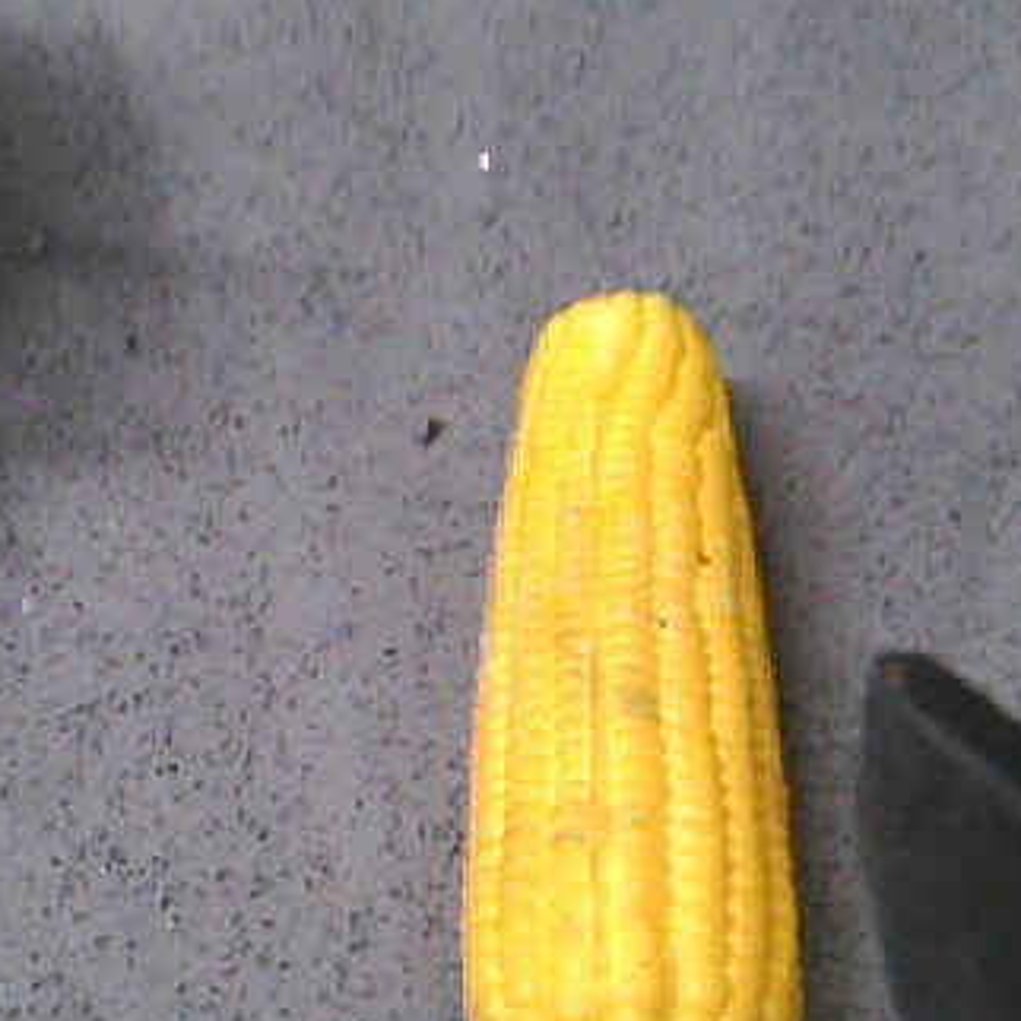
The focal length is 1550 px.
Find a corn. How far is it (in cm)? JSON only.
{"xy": [626, 895], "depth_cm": 22.5}
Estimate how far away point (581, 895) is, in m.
0.226
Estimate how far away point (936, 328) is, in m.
0.361
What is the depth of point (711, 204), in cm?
39.7
